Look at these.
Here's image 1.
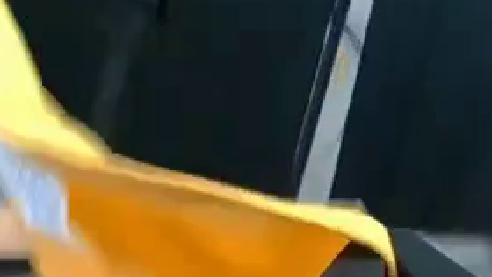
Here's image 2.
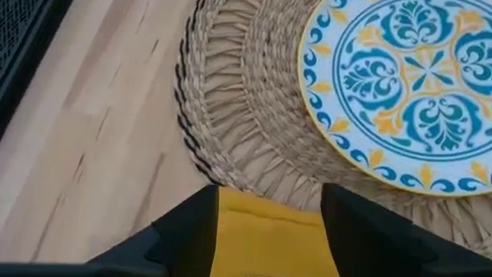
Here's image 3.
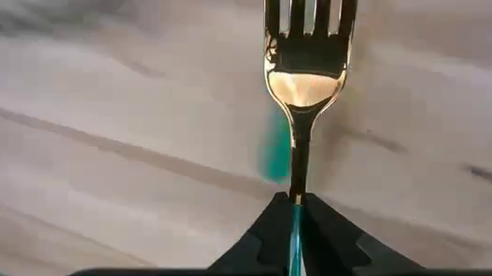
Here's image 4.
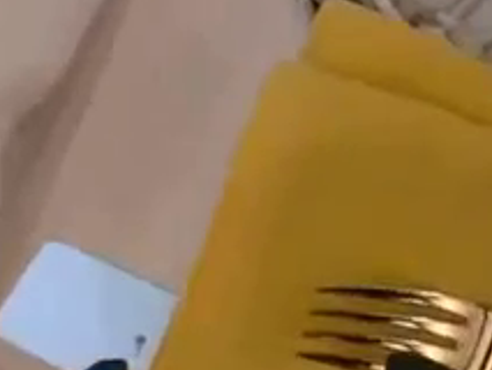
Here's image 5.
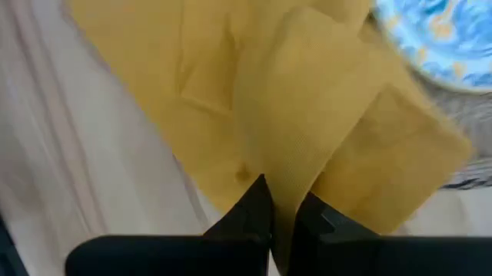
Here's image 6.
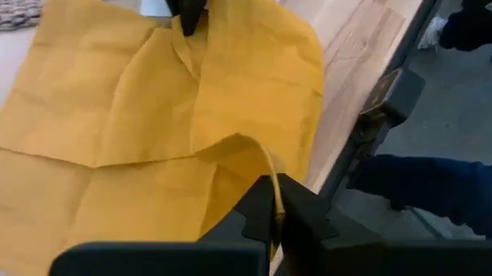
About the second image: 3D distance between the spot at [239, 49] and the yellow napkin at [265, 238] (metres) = 0.17
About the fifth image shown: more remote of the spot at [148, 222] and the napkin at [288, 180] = spot at [148, 222]
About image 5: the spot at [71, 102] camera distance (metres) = 0.19
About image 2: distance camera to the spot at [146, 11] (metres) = 0.34
